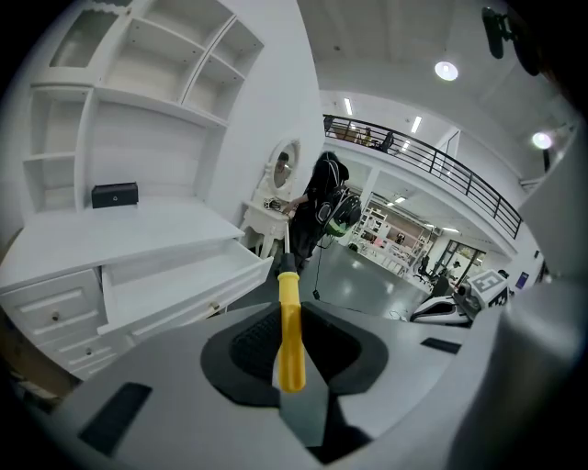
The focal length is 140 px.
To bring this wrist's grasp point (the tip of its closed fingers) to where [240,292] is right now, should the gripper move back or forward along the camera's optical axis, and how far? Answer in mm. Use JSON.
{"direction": "forward", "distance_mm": 375}

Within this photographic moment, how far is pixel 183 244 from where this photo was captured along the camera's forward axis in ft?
1.352

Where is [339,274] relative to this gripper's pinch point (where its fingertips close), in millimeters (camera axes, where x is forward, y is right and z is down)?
(2183, 803, 636)

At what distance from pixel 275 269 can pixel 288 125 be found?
1.720 m

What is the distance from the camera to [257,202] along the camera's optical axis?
1.373m

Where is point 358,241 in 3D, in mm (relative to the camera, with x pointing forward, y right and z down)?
(3993, 2014, 224)

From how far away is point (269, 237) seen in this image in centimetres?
124.4

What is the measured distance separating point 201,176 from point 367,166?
384.1cm

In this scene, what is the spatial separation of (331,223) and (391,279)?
309.9 centimetres

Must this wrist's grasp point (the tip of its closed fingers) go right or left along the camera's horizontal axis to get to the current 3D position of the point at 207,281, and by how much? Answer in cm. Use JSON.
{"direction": "left", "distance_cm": 33.5}

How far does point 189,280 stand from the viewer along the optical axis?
43.1 centimetres

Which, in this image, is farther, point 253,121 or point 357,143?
point 357,143

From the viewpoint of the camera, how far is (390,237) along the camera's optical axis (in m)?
4.131

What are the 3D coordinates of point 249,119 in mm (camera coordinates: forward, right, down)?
(903, -350, -931)

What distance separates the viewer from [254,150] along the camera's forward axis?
1.119m

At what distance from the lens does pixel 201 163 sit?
0.774 m

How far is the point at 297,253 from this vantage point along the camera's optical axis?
1424 mm

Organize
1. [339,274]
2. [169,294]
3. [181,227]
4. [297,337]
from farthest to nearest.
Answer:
[339,274] > [181,227] > [169,294] > [297,337]

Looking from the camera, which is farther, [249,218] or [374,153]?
[374,153]

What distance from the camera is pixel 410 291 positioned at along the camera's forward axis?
8.747ft

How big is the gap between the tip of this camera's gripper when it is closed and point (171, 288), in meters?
0.508

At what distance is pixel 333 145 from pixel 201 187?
392.0 centimetres

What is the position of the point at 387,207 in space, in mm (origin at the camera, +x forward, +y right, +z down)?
(4066, 3156, -925)

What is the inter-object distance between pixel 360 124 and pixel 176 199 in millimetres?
4946

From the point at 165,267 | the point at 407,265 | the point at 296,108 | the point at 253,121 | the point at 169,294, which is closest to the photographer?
the point at 169,294

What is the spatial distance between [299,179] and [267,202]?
3.041 ft
